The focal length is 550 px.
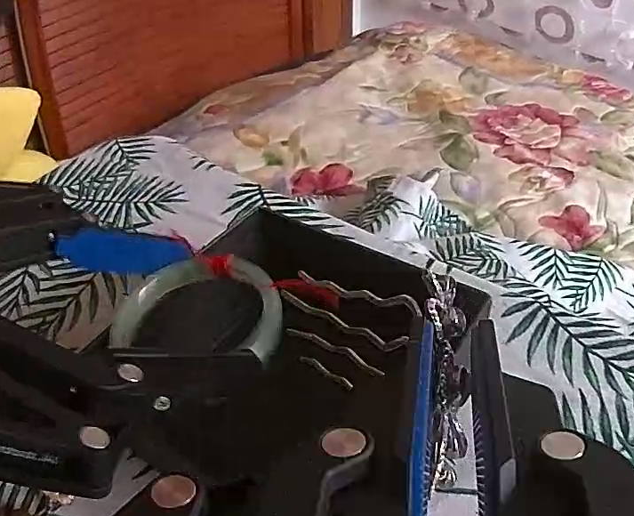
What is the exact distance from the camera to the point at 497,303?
0.930ft

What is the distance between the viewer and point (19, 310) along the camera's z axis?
12.38 inches

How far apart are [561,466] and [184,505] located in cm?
5.6

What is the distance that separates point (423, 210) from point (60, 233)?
56.5 centimetres

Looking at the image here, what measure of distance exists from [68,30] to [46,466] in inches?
37.04

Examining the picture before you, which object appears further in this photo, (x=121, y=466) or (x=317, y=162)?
(x=317, y=162)

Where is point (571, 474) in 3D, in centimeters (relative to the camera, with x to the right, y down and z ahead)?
(3.6, 3.3, 7.1)

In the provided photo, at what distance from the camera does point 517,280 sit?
0.58 metres

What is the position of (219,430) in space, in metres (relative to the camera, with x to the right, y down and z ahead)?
(-0.039, 0.064, 0.198)

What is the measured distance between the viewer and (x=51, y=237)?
0.642 ft

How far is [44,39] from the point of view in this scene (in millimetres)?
818

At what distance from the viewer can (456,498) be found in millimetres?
205

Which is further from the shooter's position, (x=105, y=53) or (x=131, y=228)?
(x=105, y=53)

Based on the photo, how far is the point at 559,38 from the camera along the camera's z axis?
5.716 feet

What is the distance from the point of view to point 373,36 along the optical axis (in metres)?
1.32

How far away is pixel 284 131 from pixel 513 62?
0.66 metres

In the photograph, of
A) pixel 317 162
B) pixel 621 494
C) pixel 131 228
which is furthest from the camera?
pixel 317 162
